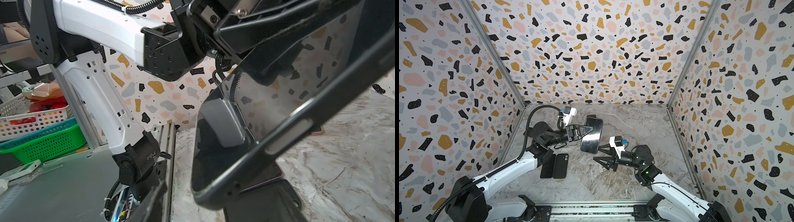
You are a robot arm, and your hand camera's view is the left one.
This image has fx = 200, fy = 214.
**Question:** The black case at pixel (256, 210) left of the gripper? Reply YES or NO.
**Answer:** NO

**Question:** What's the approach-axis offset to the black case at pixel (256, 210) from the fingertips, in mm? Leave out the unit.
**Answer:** 181

